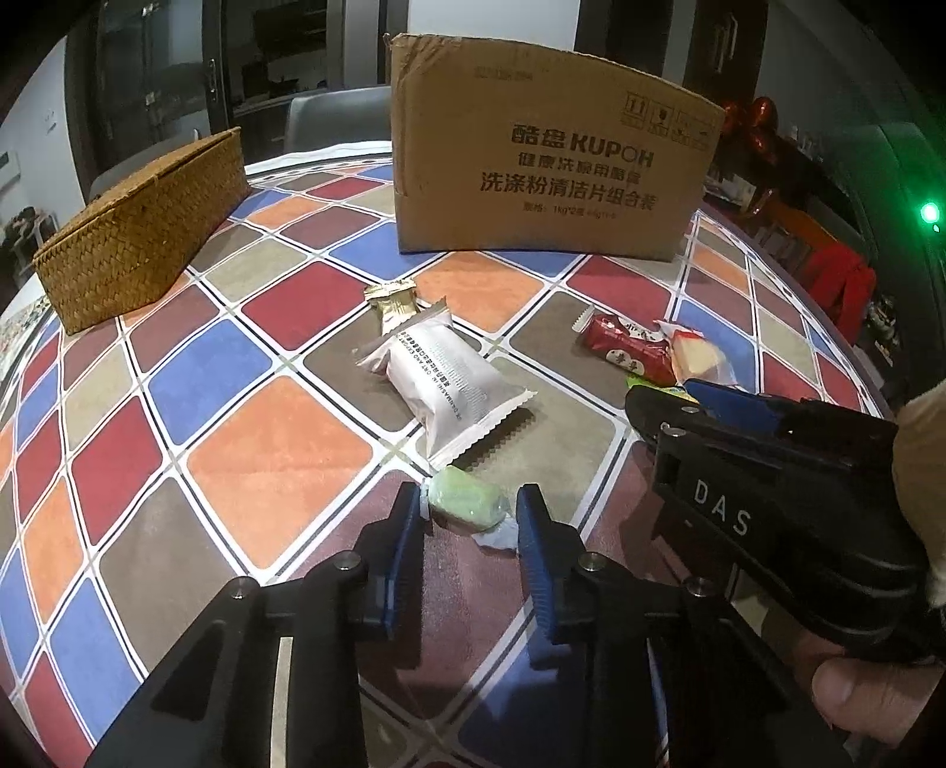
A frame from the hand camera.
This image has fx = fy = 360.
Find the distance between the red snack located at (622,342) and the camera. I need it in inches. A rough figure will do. Roughly 7 inches
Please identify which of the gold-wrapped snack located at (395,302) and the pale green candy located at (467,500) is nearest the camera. The pale green candy
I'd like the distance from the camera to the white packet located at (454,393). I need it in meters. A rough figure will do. Roughly 0.13 meters
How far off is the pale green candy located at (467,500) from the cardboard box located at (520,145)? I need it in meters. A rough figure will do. Roughly 0.20 meters
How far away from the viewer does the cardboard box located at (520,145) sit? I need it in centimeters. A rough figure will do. Roughly 18 centimeters
